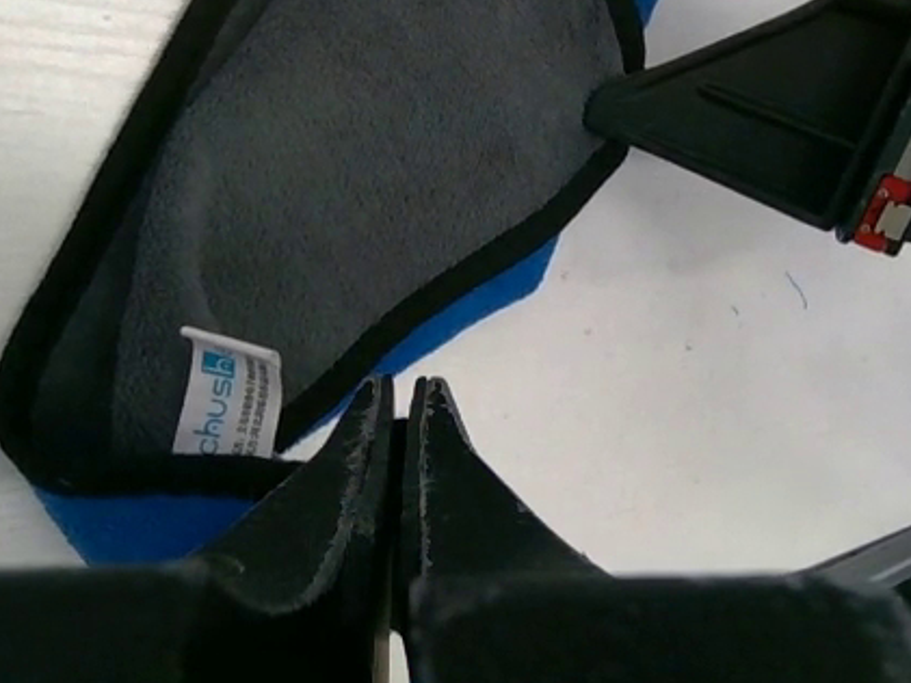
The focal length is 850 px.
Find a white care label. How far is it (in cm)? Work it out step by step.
Position in the image: (230, 413)
Endpoints: (225, 455), (232, 339)
Size in pixels = sqrt((232 - 225)^2 + (455 - 339)^2) = 116 px
Physical size: about 2.8 cm
Depth = focal length * physical size / size in pixels = 850 * 2.8 / 116 = 20.5 cm
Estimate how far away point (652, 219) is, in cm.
31.7
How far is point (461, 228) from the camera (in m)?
0.245
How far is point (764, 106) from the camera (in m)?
0.239
